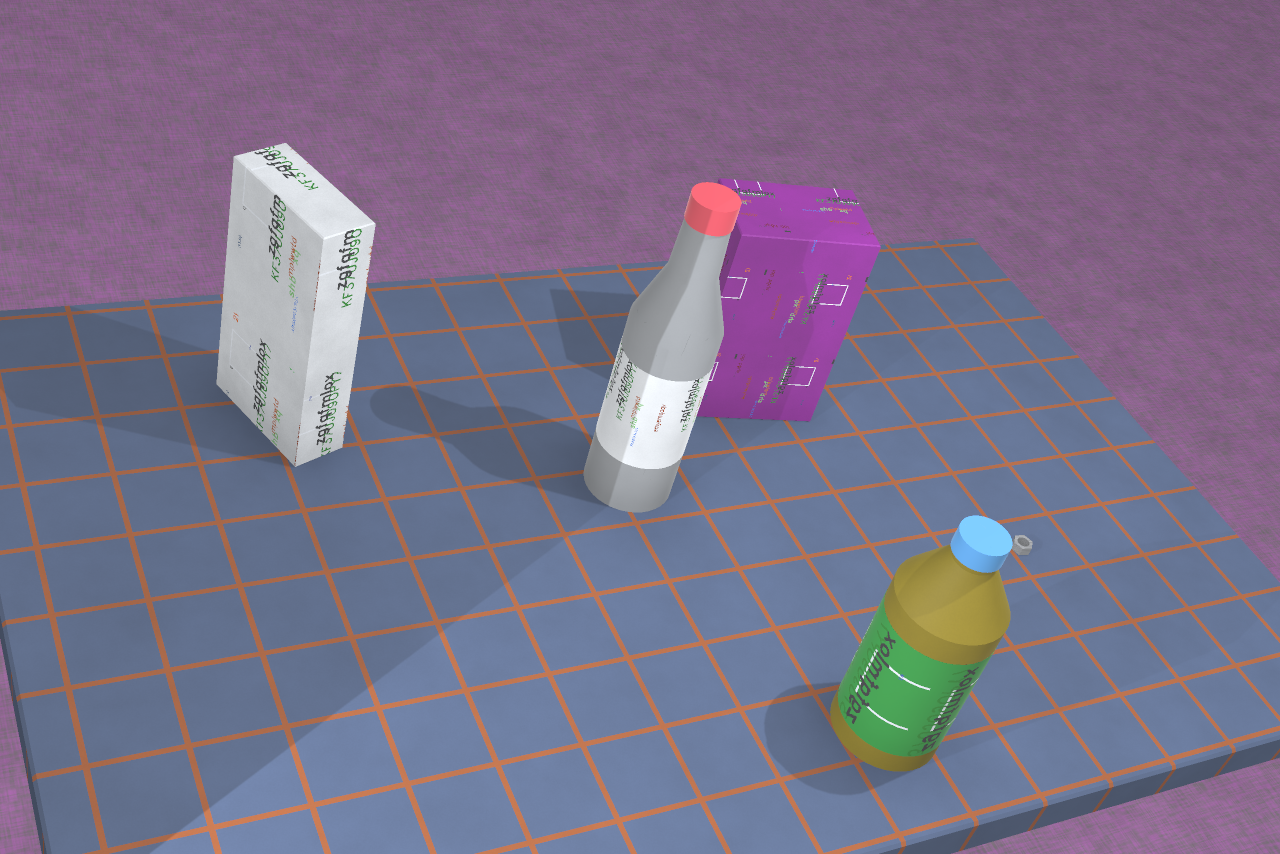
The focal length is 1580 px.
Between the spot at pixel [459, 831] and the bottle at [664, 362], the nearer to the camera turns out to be the spot at pixel [459, 831].
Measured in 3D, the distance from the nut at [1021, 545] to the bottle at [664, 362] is 12.2 inches.
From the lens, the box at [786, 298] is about 42.0 inches away.
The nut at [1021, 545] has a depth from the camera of 43.2 inches.
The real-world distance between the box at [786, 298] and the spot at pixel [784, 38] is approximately 81.0 inches.
